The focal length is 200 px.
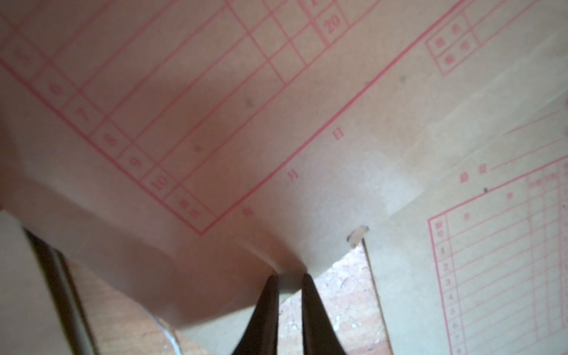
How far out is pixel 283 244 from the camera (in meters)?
0.09

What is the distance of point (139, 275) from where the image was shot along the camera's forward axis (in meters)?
0.08

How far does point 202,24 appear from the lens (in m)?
0.07

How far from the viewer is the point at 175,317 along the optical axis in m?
0.09

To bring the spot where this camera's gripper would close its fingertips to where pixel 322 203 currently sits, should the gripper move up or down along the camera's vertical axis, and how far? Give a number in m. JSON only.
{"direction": "up", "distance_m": 0.037}

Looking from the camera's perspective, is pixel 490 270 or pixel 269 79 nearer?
pixel 269 79

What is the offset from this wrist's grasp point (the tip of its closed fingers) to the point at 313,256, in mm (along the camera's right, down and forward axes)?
(12, -13, -2)

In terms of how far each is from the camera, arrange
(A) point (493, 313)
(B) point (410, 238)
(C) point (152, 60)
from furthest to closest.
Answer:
(A) point (493, 313) > (B) point (410, 238) > (C) point (152, 60)

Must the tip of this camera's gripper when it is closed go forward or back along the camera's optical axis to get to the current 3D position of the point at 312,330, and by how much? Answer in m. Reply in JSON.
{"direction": "back", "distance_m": 0.031}

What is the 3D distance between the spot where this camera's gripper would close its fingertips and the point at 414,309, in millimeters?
74

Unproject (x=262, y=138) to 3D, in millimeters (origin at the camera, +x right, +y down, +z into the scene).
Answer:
(-10, -12, 79)

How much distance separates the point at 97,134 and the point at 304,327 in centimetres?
10.1

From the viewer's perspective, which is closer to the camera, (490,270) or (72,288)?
(72,288)

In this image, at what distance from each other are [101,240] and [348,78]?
4.44 inches

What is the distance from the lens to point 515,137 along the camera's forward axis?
9.4 centimetres

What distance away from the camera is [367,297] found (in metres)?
0.10

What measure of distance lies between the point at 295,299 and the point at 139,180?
0.278 feet

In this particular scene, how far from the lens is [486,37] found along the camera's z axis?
7.9cm

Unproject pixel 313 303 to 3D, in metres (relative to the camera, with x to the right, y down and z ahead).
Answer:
(0.010, 0.046, 0.074)

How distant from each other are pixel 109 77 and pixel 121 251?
0.06 meters

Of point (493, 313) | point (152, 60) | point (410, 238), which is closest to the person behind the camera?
point (152, 60)

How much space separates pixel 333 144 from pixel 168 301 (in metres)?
0.10

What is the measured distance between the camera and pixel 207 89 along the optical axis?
2.88 inches

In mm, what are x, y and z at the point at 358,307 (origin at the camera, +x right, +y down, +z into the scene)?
(37, 67, 105)

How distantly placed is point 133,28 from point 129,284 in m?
0.09

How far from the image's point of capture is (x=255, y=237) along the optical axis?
87 mm
